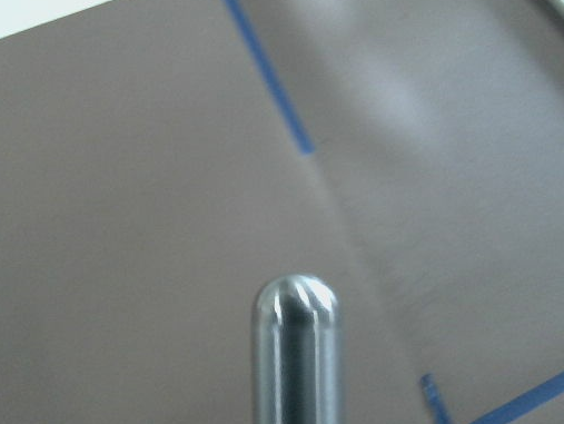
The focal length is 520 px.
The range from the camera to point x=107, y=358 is 29.4 cm.
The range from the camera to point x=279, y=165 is 34.4 cm.
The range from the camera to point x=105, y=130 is 35.0 cm.
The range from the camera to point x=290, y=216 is 33.1 cm.
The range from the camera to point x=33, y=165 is 33.9 cm.
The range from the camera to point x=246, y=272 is 31.6 cm.
